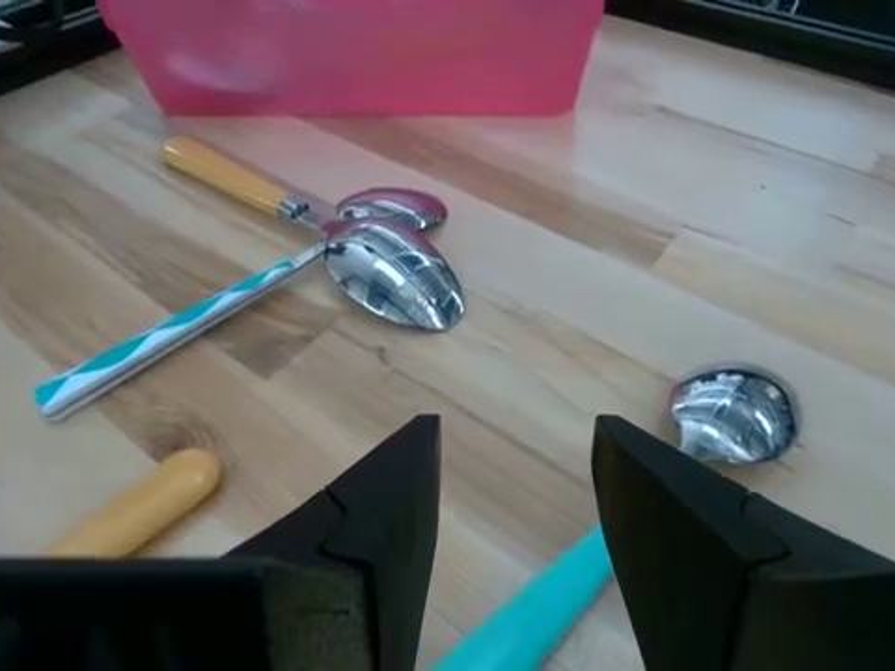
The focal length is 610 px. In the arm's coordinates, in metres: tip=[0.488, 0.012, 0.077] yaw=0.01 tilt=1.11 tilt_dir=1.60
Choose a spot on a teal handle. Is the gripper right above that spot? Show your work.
Teal handle: pixel (517, 640)
Where the gripper would land: (517, 585)
Offset right in the image ~ -0.001 m
Offset up in the image ~ -0.014 m
Image right, in the arm's axes = (cos(yaw), sin(yaw)) = (cos(0.01), sin(0.01)) = (1.000, 0.010)
Image up, in the arm's axes = (-sin(yaw), cos(yaw)) = (-0.010, 1.000)
Move = offset right * image right + offset up * image up = -0.001 * (1.000, 0.010) + (-0.014) * (-0.010, 1.000) = (-0.001, -0.014) m
Target = tip + move = (0.488, 0.012) + (-0.001, -0.014) = (0.487, -0.002) m
Length of the move = sqrt((-0.001)**2 + (-0.014)**2) = 0.014 m
Lined up (within 0.02 m)? 0.014 < 0.02, so yes
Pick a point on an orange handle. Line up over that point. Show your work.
Orange handle: pixel (157, 502)
Where the gripper would land: (517, 585)
Offset right in the image ~ -0.104 m
Offset up in the image ~ 0.024 m
Image right, in the arm's axes = (cos(yaw), sin(yaw)) = (cos(0.01), sin(0.01)) = (1.000, 0.010)
Image up, in the arm's axes = (-sin(yaw), cos(yaw)) = (-0.010, 1.000)
Move = offset right * image right + offset up * image up = -0.104 * (1.000, 0.010) + 0.024 * (-0.010, 1.000) = (-0.104, 0.023) m
Target = tip + move = (0.488, 0.012) + (-0.104, 0.023) = (0.384, 0.035) m
Length of the move = sqrt((-0.104)**2 + 0.023**2) = 0.107 m
Lined up before the move (within 0.02 m)? 0.107 >= 0.02, so no
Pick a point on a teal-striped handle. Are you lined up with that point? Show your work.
Teal-striped handle: pixel (73, 388)
Where the gripper would land: (517, 585)
Offset right in the image ~ -0.144 m
Offset up in the image ~ 0.063 m
Image right, in the arm's axes = (cos(yaw), sin(yaw)) = (cos(0.01), sin(0.01)) = (1.000, 0.010)
Image up, in the arm's axes = (-sin(yaw), cos(yaw)) = (-0.010, 1.000)
Move = offset right * image right + offset up * image up = -0.144 * (1.000, 0.010) + 0.063 * (-0.010, 1.000) = (-0.145, 0.062) m
Target = tip + move = (0.488, 0.012) + (-0.145, 0.062) = (0.343, 0.074) m
Length of the move = sqrt((-0.145)**2 + 0.062**2) = 0.158 m
Lined up (within 0.02 m)? 0.158 >= 0.02, so no
